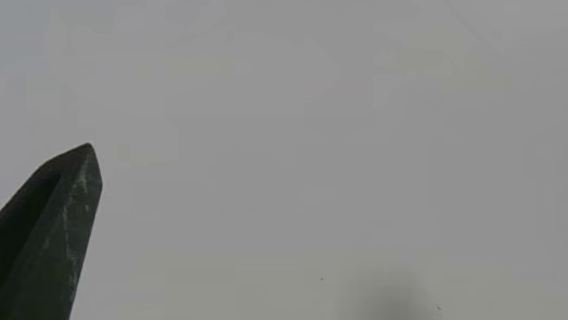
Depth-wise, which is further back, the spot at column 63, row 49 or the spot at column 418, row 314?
The spot at column 63, row 49, it's more distant.
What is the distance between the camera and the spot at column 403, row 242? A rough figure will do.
I'd estimate 20 cm.
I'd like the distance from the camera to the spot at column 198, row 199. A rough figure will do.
22 cm.
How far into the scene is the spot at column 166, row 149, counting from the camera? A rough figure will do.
Estimated at 23 cm.
